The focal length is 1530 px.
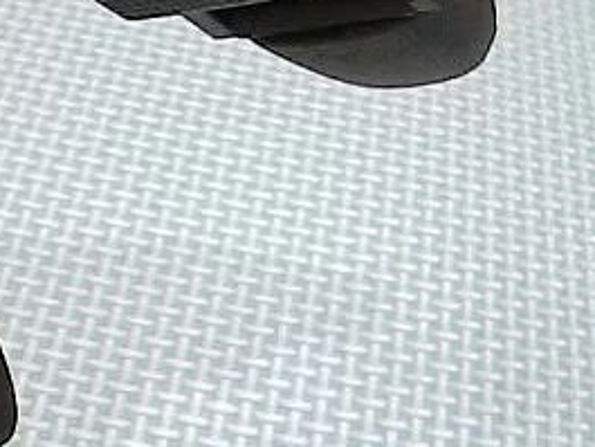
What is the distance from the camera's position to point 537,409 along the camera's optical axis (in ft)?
0.886

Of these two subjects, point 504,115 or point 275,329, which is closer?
point 275,329

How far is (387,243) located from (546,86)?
0.073m

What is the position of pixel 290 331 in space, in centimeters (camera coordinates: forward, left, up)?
(27.7, 0.1, -1.9)

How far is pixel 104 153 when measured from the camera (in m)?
0.306

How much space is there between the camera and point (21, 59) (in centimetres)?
32.5

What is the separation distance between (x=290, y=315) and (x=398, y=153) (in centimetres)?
5.6

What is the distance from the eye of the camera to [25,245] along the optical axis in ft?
0.928

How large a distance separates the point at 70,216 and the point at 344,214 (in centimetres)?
5.4

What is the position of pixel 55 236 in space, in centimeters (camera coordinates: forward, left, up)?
(28.6, 4.6, -0.2)

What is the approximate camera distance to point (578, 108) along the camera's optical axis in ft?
1.128

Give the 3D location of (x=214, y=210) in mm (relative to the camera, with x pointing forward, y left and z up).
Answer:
(298, 16, 3)

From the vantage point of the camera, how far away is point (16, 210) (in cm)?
28.9

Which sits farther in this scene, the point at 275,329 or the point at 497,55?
the point at 497,55

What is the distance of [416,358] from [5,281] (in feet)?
0.249

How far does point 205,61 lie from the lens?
1.095ft

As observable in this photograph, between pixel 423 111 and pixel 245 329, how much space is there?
81 millimetres

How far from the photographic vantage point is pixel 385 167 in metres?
0.316

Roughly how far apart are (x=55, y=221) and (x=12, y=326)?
0.029 metres

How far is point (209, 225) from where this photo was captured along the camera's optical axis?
295 millimetres
